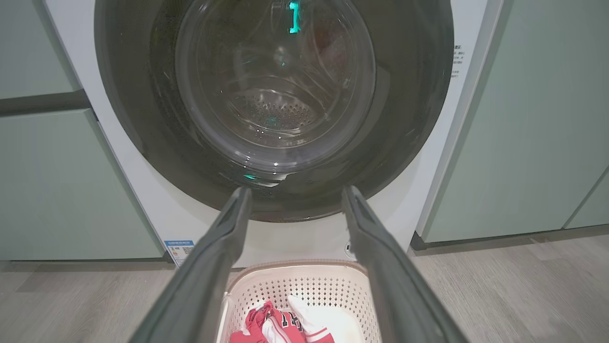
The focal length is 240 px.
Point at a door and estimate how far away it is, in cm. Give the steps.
Position in the image: (133, 119)
Endpoints: (114, 111), (440, 111)
Apparent size = 440 − 114 = 326 px
Actual size ≈ 48.0 cm
Distance = focal length × actual size / apparent size = 240 × 48.0 / 326 = 35.3 cm
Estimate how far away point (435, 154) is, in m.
0.440
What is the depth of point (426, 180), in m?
0.474
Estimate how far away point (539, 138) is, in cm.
44.1
